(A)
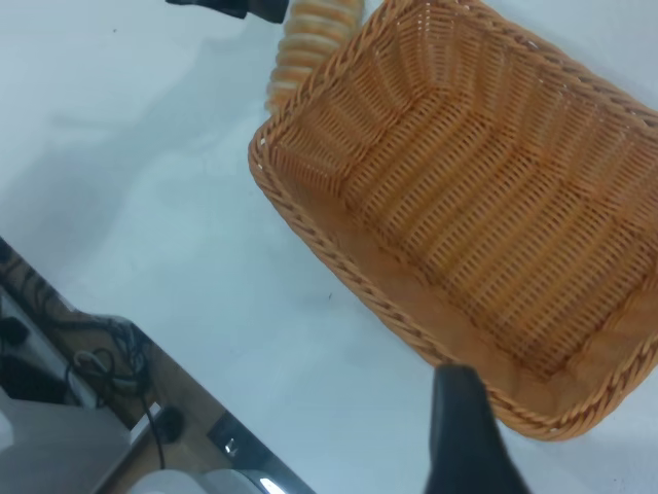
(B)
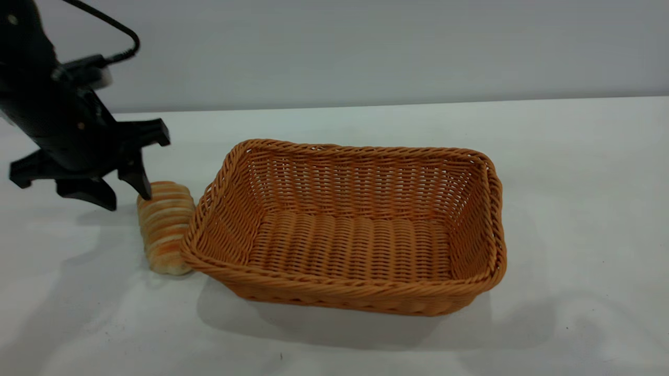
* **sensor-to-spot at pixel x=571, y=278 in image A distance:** 444 millimetres
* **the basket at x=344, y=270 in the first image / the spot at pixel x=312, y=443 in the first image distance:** 146 millimetres
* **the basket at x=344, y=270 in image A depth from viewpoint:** 412 millimetres
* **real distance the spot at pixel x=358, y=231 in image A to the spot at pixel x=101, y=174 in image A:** 273 millimetres
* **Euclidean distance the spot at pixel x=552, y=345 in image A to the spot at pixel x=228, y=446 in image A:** 1089 millimetres
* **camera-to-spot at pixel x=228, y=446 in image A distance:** 1391 millimetres
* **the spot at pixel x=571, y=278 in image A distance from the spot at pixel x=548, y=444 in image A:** 115 millimetres
